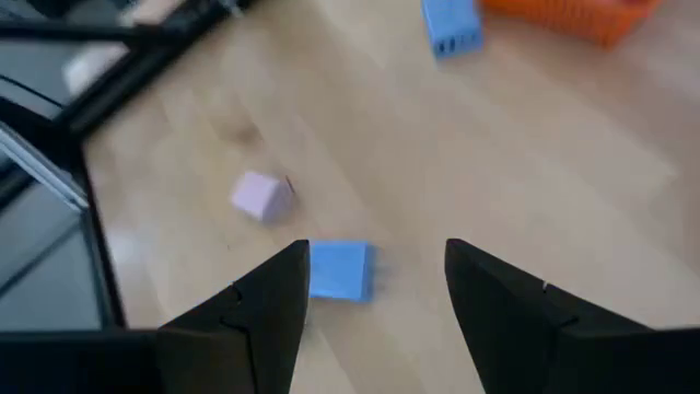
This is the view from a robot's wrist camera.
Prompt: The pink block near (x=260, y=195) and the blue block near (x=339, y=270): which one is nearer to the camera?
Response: blue block

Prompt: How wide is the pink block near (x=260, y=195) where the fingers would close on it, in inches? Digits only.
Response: 2.4

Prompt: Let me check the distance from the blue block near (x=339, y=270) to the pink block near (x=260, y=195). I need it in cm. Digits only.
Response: 10.9

